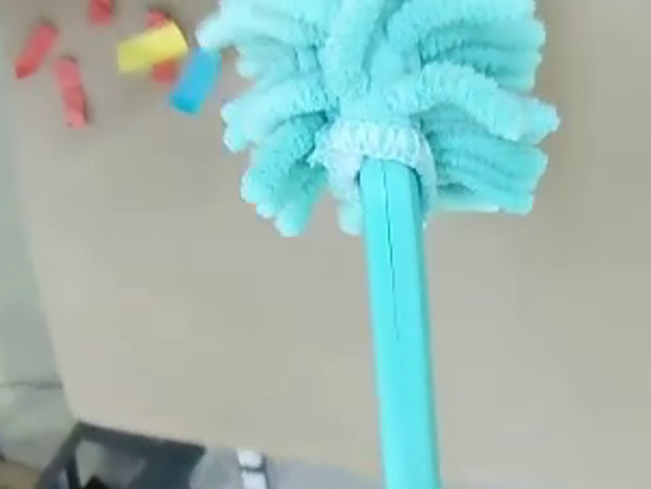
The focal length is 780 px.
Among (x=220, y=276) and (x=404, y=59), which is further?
(x=220, y=276)

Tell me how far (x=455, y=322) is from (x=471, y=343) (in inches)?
0.74

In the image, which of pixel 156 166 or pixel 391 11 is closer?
pixel 391 11

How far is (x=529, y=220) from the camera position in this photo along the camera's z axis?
0.467 meters

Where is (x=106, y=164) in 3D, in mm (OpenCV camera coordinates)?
(-157, -60, 547)

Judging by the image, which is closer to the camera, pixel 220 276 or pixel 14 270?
pixel 220 276

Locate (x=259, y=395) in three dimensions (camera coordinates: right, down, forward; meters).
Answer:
(-0.051, 0.114, 0.584)

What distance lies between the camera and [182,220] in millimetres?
545

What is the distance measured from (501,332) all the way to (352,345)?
10.5 cm

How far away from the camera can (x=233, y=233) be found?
53.6 cm

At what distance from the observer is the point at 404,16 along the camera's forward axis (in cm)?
13.5

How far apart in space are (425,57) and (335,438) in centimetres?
47.6

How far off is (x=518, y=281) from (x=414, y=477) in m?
0.376

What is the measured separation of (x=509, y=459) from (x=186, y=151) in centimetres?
31.6

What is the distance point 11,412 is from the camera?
80.73 inches

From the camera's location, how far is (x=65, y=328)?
0.621 metres

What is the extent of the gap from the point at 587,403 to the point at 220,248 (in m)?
0.275

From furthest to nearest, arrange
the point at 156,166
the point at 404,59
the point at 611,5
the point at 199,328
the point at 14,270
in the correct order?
the point at 14,270, the point at 199,328, the point at 156,166, the point at 611,5, the point at 404,59

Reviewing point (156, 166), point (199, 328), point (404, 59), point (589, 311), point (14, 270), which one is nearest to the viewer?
point (404, 59)

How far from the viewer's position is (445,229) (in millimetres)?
487

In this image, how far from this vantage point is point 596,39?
414 mm

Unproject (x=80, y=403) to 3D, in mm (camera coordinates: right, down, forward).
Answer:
(-216, 134, 650)

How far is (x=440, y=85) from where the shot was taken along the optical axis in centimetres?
13.3
